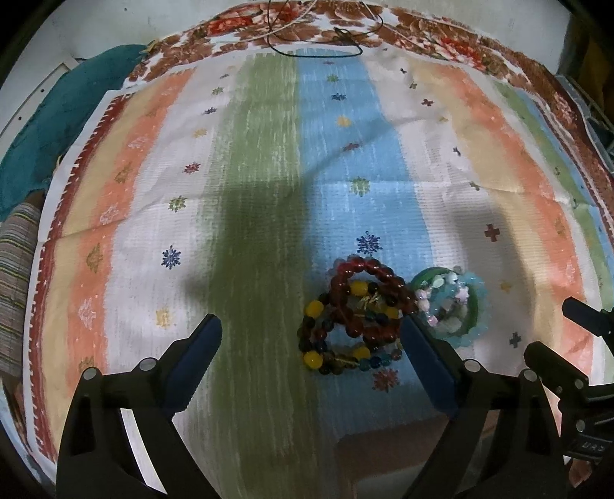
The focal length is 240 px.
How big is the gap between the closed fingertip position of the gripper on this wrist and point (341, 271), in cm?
6.7

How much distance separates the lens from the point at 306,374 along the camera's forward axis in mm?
162

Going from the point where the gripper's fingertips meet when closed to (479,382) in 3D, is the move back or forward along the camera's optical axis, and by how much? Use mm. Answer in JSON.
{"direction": "back", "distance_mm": 77}

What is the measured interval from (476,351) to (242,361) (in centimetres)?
20.2

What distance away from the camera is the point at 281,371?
0.16 meters

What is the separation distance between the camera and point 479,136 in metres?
0.26

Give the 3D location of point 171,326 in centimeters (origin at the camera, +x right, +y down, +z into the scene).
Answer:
(-12.2, 6.4, 17.3)

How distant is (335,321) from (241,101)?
0.32 m

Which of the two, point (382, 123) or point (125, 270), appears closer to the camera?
point (125, 270)

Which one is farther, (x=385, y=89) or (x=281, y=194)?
(x=385, y=89)

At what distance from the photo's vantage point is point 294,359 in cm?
16.6

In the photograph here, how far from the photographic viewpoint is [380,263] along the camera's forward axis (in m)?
0.20

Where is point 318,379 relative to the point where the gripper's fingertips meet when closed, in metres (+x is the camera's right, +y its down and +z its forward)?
(0.006, 0.060, 0.030)

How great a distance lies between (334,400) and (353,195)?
0.18 m

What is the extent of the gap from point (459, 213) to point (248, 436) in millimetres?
282

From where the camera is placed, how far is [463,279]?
174 millimetres

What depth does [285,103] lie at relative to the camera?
10.98 inches

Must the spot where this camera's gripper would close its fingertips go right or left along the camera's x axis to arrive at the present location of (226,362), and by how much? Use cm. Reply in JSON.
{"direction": "left", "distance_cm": 6.6}

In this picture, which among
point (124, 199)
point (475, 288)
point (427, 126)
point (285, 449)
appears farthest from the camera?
point (427, 126)

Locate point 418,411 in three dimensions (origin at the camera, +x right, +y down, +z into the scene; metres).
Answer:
(0.088, 0.130, 0.148)

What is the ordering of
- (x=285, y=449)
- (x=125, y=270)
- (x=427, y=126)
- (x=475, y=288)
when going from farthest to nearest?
(x=427, y=126) > (x=125, y=270) > (x=475, y=288) > (x=285, y=449)

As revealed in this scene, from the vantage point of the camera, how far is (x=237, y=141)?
25.2 centimetres

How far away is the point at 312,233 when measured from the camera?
0.681ft

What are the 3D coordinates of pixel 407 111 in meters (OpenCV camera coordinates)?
(0.137, -0.202, 0.273)

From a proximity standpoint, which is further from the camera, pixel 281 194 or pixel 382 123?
pixel 382 123

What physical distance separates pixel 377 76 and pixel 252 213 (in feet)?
1.07

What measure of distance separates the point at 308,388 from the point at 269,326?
0.06 meters
